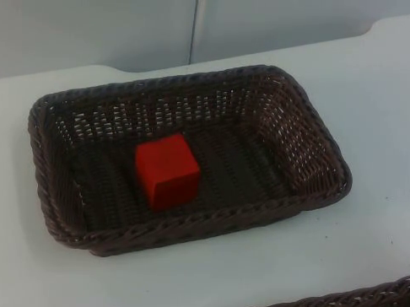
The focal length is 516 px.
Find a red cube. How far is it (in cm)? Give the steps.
Position in the image: (167, 171)
Endpoints: (157, 140), (178, 204)
Size in the image = √((178 - 157)² + (204 - 140)²) = 67 px
Real size ≈ 6.8 cm
Depth = focal length × real size / size in the image = 516 × 6.8 / 67 = 52.4 cm
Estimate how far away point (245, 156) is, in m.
0.578
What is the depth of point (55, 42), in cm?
63.2
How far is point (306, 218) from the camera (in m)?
0.551
